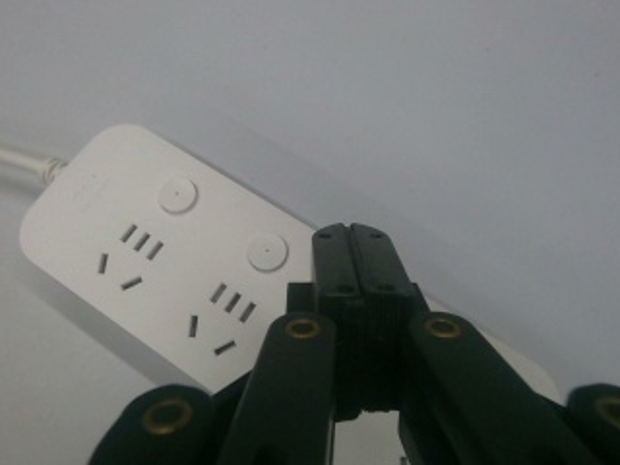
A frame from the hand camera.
The white power strip at (173, 266) is at a depth of 15.3 centimetres.
As far as I can tell, the round button at (268, 254) is 15.4 centimetres from the camera.
A string stretched from the round button at (268, 254) to the white power strip at (173, 266) would measure 3.5 centimetres.
The distance from the camera to the spot at pixel (589, 183) comes out to 20.3 centimetres.
